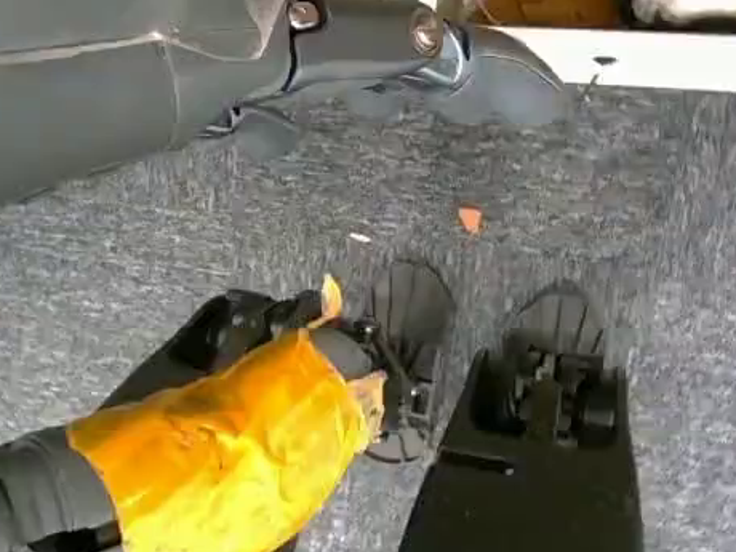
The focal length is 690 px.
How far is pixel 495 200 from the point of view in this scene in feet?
2.55

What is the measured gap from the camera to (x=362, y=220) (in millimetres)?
828

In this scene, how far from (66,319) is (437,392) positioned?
1.750 feet

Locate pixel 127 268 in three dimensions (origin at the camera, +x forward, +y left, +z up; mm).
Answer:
(935, 322, 10)

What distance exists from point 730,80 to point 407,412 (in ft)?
1.64

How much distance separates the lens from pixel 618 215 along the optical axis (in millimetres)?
739

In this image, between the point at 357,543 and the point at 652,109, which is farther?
the point at 357,543

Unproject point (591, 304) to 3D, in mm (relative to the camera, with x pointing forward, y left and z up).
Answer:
(760, -251, -33)

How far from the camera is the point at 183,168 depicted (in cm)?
89.1

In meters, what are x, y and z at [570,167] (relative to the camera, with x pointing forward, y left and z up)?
(0.749, -0.224, 0.120)

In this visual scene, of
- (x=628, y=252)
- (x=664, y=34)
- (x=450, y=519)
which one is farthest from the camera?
(x=628, y=252)

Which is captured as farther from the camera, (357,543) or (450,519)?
(357,543)

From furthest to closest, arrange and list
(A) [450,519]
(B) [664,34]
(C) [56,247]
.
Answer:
(C) [56,247], (B) [664,34], (A) [450,519]

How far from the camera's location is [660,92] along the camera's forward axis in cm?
71.2

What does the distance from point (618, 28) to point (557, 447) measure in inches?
20.78

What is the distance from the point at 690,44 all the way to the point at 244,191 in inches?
20.95

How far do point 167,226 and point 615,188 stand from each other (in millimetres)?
559

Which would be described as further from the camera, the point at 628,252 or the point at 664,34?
the point at 628,252

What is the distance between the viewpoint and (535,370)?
36.2cm

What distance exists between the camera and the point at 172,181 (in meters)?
0.90

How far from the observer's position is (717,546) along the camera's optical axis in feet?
2.46

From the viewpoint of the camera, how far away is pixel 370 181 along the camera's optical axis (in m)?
0.82

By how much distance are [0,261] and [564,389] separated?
90.0 centimetres
